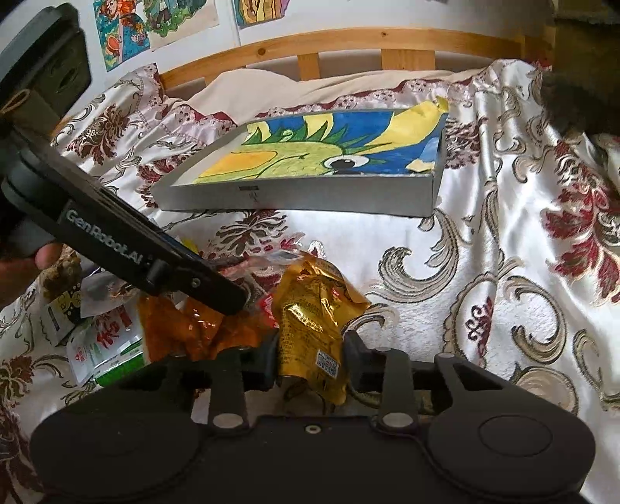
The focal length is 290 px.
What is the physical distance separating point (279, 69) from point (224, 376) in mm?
694

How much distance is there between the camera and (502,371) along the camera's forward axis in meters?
0.128

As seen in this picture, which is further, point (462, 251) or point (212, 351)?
point (462, 251)

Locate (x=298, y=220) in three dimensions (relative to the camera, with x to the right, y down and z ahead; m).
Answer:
(-0.014, -0.040, 0.248)

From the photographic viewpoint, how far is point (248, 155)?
1.406 ft

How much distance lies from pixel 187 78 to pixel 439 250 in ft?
2.546

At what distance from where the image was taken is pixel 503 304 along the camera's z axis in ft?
0.540

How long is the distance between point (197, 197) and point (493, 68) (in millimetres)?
526

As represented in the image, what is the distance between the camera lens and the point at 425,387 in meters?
0.083

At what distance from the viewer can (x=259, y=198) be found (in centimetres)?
26.8

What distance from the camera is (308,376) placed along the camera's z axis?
117 mm

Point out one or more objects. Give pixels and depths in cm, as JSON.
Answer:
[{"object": "gold foil packet", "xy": [310, 318], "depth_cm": 13.8}, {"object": "box", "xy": [295, 198], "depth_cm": 25.0}, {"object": "wooden bed rail", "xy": [348, 42], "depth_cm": 48.5}]

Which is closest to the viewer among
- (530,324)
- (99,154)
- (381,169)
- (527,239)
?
(530,324)

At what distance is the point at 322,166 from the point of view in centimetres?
33.0

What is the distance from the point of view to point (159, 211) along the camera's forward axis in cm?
35.5

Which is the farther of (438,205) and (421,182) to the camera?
(438,205)

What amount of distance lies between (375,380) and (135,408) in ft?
0.245

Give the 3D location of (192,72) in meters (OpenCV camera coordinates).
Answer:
(-0.324, -0.520, 0.593)
